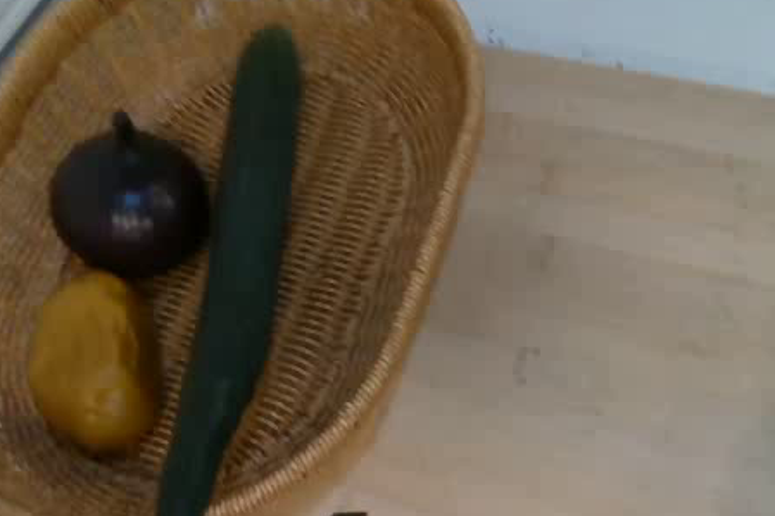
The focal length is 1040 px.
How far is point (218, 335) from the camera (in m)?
0.489
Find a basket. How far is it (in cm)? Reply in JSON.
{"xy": [151, 37], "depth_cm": 62.2}
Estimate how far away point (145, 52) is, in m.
0.625
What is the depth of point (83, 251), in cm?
54.0
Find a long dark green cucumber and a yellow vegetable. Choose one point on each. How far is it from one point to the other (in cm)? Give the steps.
Long dark green cucumber: at (232, 344), depth ≈ 48.5 cm
Yellow vegetable: at (94, 352), depth ≈ 51.3 cm
Gap in the image plane ≈ 7.2 cm
Depth gap = 51.3 − 48.5 = 2.8 cm
Straight-line distance = √(gap in the image plane² + depth gap²) = √(7.2² + 2.8²) = 7.7 cm
